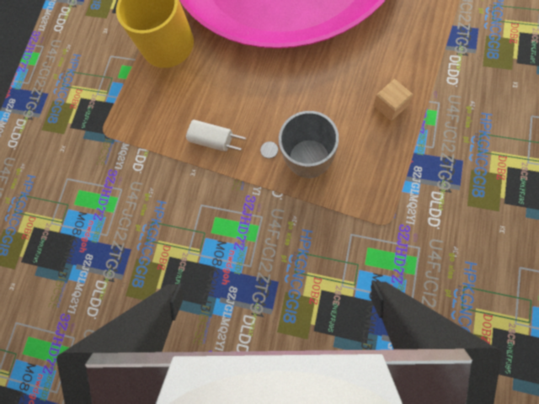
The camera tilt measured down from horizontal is 74°.
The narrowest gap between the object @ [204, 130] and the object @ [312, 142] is 2 inches.
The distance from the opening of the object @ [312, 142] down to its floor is 2 inches.
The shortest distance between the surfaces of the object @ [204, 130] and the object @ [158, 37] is 3 inches.
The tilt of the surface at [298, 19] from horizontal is 0°.
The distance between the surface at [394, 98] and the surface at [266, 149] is 5 inches.
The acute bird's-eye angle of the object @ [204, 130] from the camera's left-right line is 18°.
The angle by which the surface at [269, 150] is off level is 0°.
